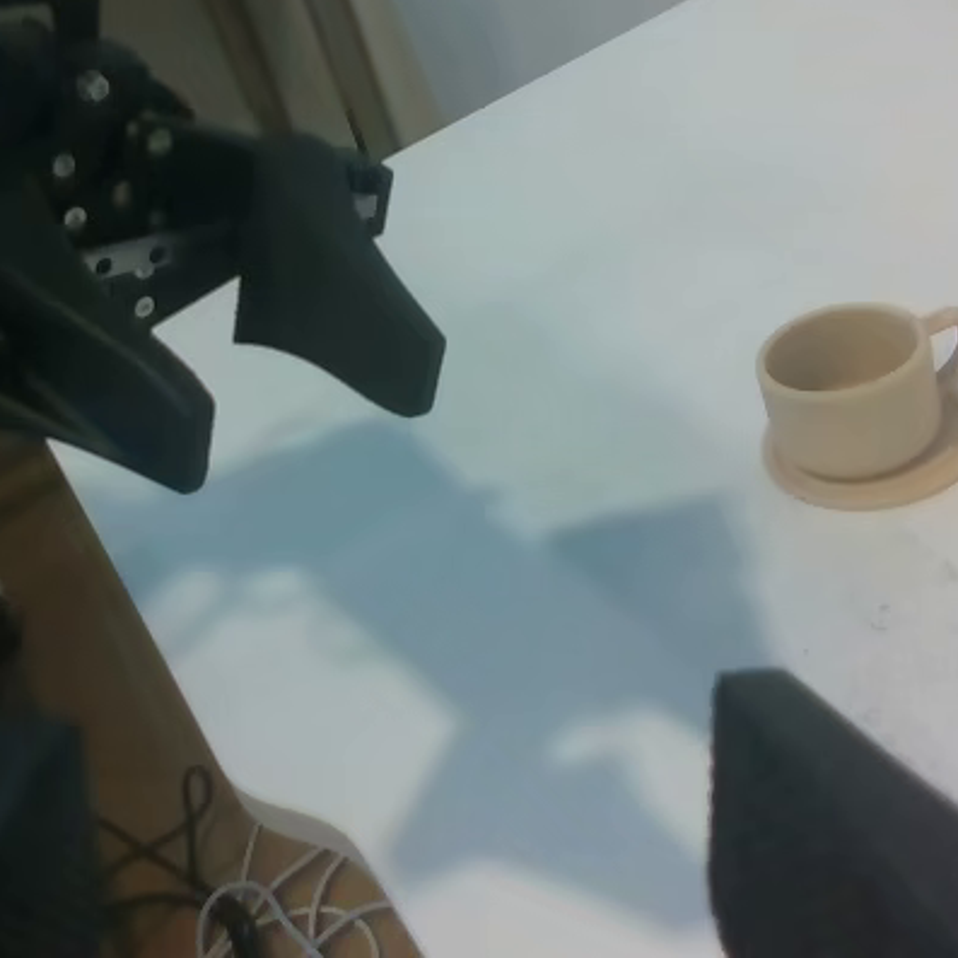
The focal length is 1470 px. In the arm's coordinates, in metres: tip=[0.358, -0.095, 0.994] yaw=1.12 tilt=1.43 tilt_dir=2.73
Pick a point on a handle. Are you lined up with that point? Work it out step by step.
Handle: at (949, 319)
Going straight down, the gripper lands: below the image
Error right in the image ≈ 0.167 m
Error up in the image ≈ 0.353 m
Image right, in the arm's axes = (cos(yaw), sin(yaw)) = (cos(1.12), sin(1.12)) = (0.436, 0.900)
Image up, in the arm's axes = (-sin(yaw), cos(yaw)) = (-0.900, 0.436)
Move = error right × image right + error up × image up = 0.167 × (0.436, 0.900) + 0.353 × (-0.900, 0.436) = (-0.245, 0.304) m
New position = tip + move = (0.358, -0.095) + (-0.245, 0.304) = (0.113, 0.209) m
Length of the move = √((-0.245)² + 0.304²) = 0.390 m
Lined up (within 0.02 m)? 0.390 ≥ 0.02, so no
